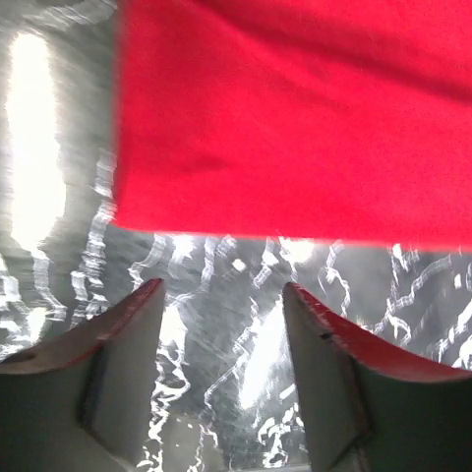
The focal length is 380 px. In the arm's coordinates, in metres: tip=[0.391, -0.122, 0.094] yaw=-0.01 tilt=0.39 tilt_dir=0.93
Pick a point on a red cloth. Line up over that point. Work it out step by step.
Red cloth: pixel (359, 120)
Where the gripper would land: (192, 202)
Offset right in the picture ≈ 0.093 m
Offset up in the picture ≈ 0.042 m
Picture right, in the arm's axes = (cos(yaw), sin(yaw)) = (cos(-0.01), sin(-0.01)) = (1.000, -0.010)
Picture up, in the arm's axes = (-sin(yaw), cos(yaw)) = (0.010, 1.000)
Move = offset right * picture right + offset up * picture up = 0.093 * (1.000, -0.010) + 0.042 * (0.010, 1.000) = (0.093, 0.041) m
Target = tip + move = (0.391, -0.122) + (0.093, 0.041) = (0.484, -0.081) m
Length of the move = sqrt(0.093^2 + 0.041^2) = 0.102 m
Lined up to begin with (within 0.02 m)? 0.102 >= 0.02, so no
